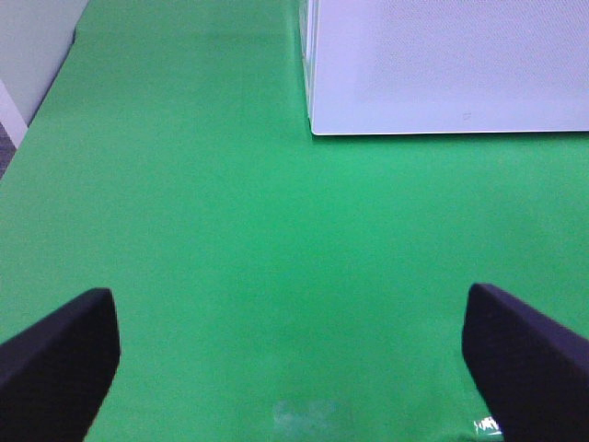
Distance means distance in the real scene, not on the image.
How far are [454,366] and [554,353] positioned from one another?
30.8cm

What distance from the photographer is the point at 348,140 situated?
0.558 metres

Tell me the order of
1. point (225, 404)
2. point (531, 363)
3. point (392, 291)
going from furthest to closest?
point (392, 291) → point (225, 404) → point (531, 363)

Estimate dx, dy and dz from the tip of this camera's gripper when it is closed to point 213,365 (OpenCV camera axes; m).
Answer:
(-0.063, 0.099, 0.244)

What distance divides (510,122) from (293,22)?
40.1 centimetres

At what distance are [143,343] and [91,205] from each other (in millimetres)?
178

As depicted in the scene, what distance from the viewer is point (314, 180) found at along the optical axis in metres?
0.511

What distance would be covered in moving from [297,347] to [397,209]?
0.610 ft

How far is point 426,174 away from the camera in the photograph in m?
0.516

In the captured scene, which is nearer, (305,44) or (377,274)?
(377,274)

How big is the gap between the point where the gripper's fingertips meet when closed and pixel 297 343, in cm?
27.0

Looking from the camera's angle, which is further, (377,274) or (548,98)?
(548,98)

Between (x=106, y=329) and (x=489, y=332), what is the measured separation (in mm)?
93

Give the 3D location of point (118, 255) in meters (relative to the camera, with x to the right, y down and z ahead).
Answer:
(-0.168, 0.052, 0.439)

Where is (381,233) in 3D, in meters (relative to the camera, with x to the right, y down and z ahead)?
(0.089, 0.033, 0.457)

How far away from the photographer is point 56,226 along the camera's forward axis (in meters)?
0.463

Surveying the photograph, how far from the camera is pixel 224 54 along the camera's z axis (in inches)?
27.63

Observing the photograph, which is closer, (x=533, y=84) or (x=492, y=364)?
(x=492, y=364)

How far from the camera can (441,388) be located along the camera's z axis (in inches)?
13.89

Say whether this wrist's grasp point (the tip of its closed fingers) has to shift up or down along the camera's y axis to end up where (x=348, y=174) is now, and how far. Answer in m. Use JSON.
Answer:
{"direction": "up", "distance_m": 0.062}

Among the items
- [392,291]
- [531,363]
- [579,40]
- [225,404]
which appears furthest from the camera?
[579,40]

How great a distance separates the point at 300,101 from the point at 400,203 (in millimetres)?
215

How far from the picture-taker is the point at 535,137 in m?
0.558

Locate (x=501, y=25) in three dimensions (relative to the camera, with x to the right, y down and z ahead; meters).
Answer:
(0.209, -0.176, 0.459)

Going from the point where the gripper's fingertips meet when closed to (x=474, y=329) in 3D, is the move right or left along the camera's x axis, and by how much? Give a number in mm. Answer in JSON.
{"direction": "right", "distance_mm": 46}

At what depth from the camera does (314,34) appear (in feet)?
1.553

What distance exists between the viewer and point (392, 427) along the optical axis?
0.333 m
